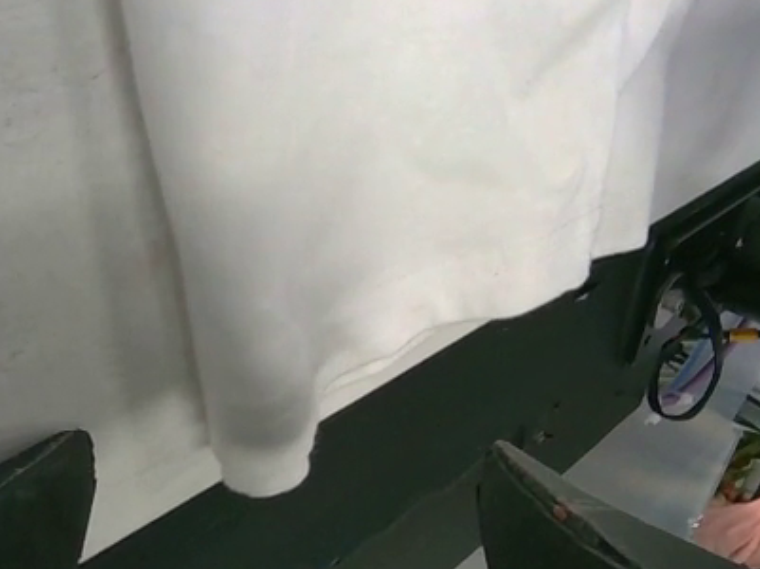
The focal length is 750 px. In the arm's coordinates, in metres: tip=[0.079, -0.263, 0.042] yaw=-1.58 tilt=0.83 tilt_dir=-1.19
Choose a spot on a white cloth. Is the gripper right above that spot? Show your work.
White cloth: at (393, 91)
Where the gripper would land: (202, 398)
Gap right in the picture ≈ 0.059 m
Gap up in the picture ≈ 0.056 m
Picture right, in the arm's axes = (cos(yaw), sin(yaw)) = (cos(-1.58), sin(-1.58)) = (-0.009, -1.000)
Picture up, in the arm's axes = (-sin(yaw), cos(yaw)) = (1.000, -0.009)
Move = gap right × picture right + gap up × picture up = 0.059 × (-0.009, -1.000) + 0.056 × (1.000, -0.009) = (0.055, -0.060) m
Target = tip + move = (0.079, -0.263) + (0.055, -0.060) = (0.134, -0.323) m
Distance to move = √(0.055² + (-0.060)²) = 0.081 m
Lined up (within 0.02 m)? 0.081 ≥ 0.02, so no
